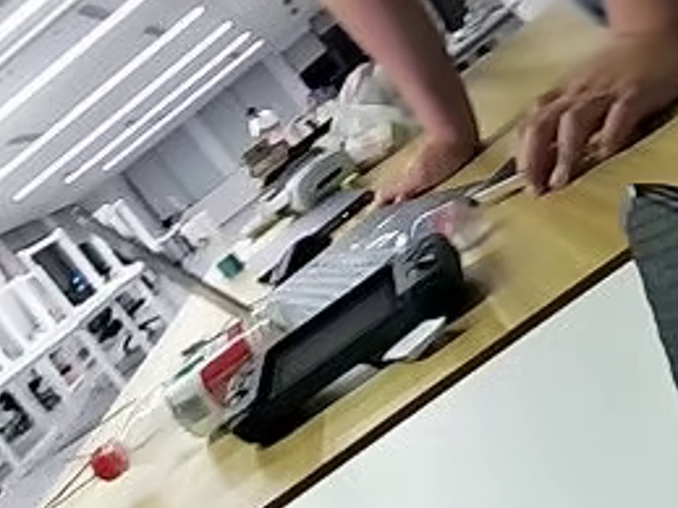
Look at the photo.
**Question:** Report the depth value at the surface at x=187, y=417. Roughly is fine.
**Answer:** Looks like 26 inches.

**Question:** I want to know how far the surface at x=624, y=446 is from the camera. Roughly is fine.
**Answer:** It's 12 inches away.

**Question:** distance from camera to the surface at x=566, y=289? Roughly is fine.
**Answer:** Roughly 18 inches from the viewpoint.

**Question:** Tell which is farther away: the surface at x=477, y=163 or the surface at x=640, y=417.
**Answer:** Farther: the surface at x=477, y=163

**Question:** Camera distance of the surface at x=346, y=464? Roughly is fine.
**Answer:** Roughly 18 inches.

